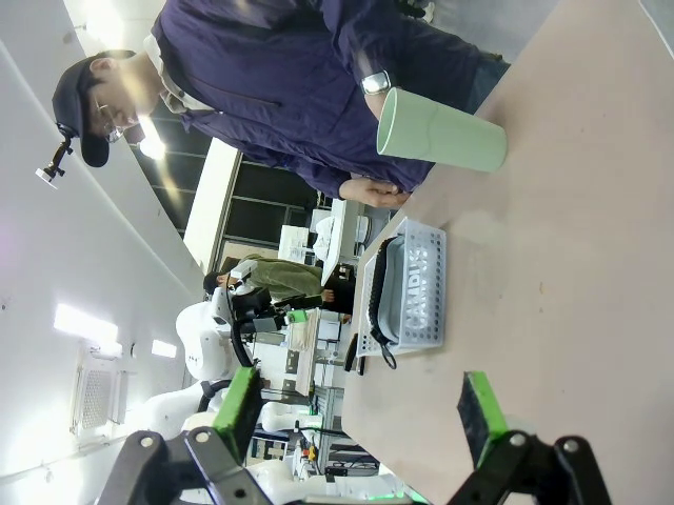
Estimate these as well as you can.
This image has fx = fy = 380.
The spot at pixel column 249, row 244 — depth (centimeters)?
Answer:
527.7 cm.
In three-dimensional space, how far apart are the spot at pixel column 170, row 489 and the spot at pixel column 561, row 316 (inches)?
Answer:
14.0 in.
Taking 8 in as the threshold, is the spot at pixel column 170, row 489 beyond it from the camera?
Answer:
No.
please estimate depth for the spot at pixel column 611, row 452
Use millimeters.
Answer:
215 mm.
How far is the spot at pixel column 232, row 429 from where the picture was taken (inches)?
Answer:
3.9 in.
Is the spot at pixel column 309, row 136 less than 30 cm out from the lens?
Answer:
No.
